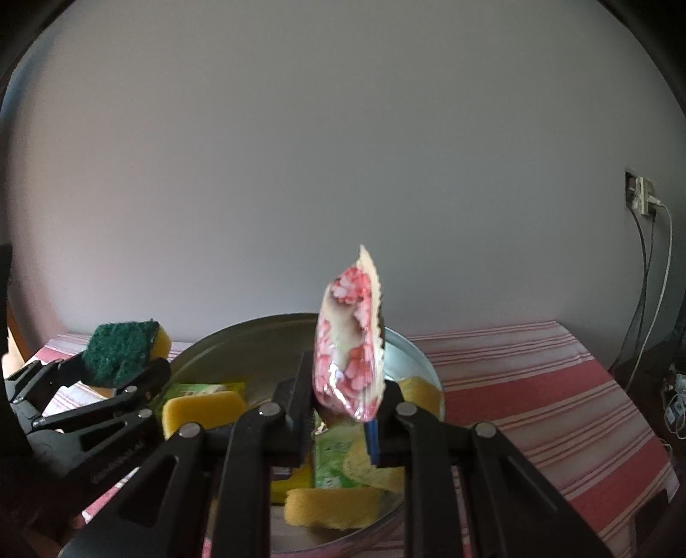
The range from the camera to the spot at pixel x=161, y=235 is 13 in.
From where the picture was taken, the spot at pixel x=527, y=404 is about 8 in away.
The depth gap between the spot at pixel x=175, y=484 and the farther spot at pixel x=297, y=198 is 10 in.
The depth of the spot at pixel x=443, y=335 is 13 in.
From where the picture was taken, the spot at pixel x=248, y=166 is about 11 in away.
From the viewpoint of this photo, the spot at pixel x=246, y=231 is 12 in away.
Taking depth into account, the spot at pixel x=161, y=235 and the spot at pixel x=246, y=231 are 5 in apart.
